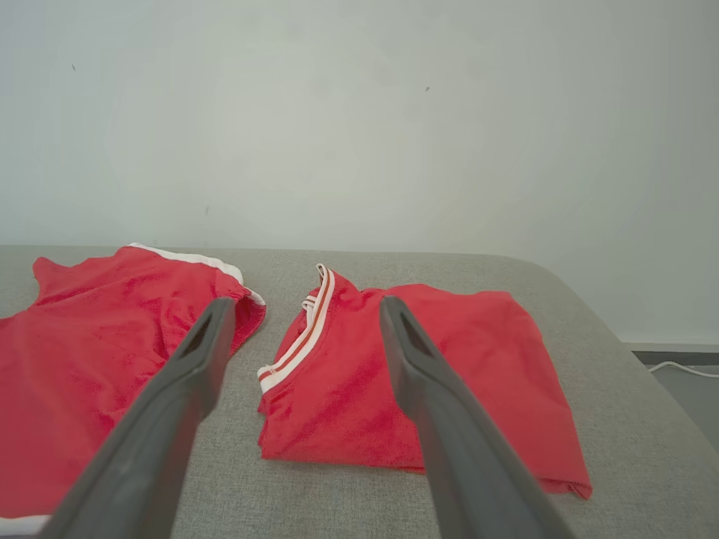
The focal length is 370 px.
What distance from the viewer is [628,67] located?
0.556 m

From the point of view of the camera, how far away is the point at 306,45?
51.7 cm

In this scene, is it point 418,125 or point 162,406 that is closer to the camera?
point 162,406

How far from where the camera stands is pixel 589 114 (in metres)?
0.585

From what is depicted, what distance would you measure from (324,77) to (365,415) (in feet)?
1.603

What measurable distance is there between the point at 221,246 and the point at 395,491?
54.8cm

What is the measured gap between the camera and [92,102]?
1.750 ft

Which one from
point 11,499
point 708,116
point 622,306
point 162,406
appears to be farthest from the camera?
point 622,306

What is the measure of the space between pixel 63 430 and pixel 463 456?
0.260 m

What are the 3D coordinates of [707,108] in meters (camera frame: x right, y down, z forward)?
(0.533, -0.248, 0.590)

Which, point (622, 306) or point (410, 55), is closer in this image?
point (410, 55)

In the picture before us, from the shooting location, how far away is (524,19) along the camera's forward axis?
0.520m

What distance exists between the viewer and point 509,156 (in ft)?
2.003

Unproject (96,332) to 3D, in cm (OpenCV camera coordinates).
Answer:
(-22.7, 5.5, 29.0)

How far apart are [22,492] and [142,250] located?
0.307 meters

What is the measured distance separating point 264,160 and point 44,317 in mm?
389

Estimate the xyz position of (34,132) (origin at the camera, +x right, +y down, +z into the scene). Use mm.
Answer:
(-551, -236, 548)

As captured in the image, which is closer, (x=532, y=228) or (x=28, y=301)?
(x=28, y=301)

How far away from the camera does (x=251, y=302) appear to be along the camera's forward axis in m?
0.320

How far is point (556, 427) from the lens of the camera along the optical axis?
24.6 centimetres

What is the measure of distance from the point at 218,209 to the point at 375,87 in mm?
331

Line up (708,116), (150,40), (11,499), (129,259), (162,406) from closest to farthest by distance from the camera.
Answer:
(162,406) → (11,499) → (129,259) → (150,40) → (708,116)

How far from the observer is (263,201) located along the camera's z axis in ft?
2.050
